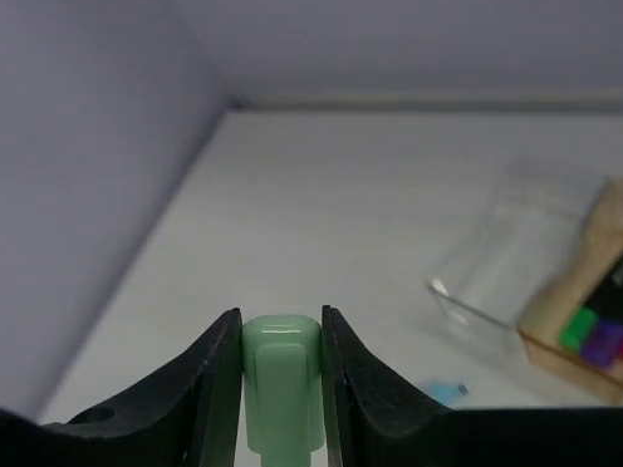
Query: Distance, point (215, 80) to the green cap located at (283, 392), in centimeters? Number only.
Result: 74.5
Query: Distance from camera to point (194, 327) minus distance to point (315, 441): what is it, in centimeters? Number only.
Result: 43.5
Query: Less than 40 cm between the lens and point (199, 215)? Write 1 for yes and 0 for no.
Result: 0
Query: Determine the distance from point (413, 102) to point (315, 441). Report lengths in centimeters. Number only.
Result: 57.4
Query: From the viewpoint of this shot, is the green cap located at (283, 392) under 6.3 cm away? Write 1 for yes and 0 for no.
Result: 0
Query: Which one is deeper in the image, point (91, 398) or point (421, 349)?
Result: point (91, 398)
Query: Give me the direct distance from point (421, 349) to point (194, 327). Report lengths in centimeters. Number only.
Result: 27.1
Query: Which would the camera see as farther away: point (413, 102) or point (215, 80)?
Result: point (215, 80)
